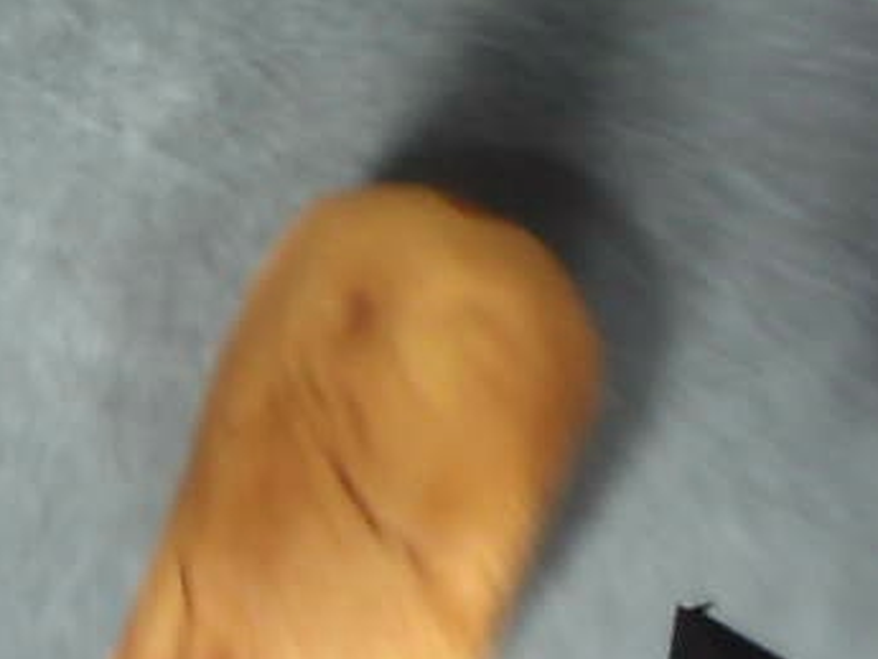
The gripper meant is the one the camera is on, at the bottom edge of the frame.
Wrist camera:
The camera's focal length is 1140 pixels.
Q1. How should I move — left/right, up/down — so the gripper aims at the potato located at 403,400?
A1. Right by 1.3 centimetres and up by 2.2 centimetres

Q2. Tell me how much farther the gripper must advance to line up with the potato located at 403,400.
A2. About 1.9 centimetres

